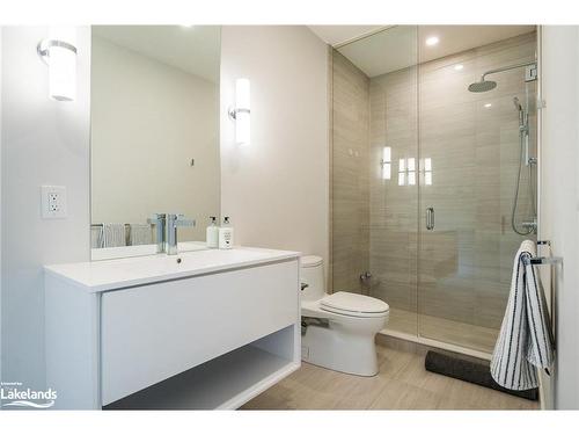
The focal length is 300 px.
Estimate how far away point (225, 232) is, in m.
1.59
